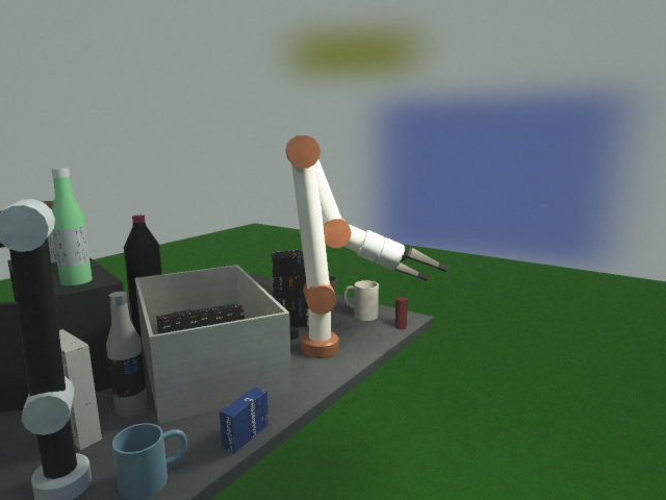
**dist the mug at pixel (144, 465) to the bottle at pixel (69, 232), in centimeters?**
48.6 cm

**Out of the mug at pixel (144, 465) and the bottle at pixel (69, 232), which one is the farther away?**
the bottle

**Where along the depth axis is the box at pixel (244, 419), counting from the camera, in centimeters?**
77.0 cm

**Find the depth of pixel (265, 284). In centimeters, please.**
160.9 cm

**Determine whether pixel (30, 435) is positioned farther from the camera than pixel (61, 479). (yes/no)**
yes

**Pixel (76, 426) is how far from the camera, in centimeters?**
74.7 cm

**What's the camera-distance offset of pixel (109, 352) beyond pixel (55, 429), in centimeters?**
20.4 cm

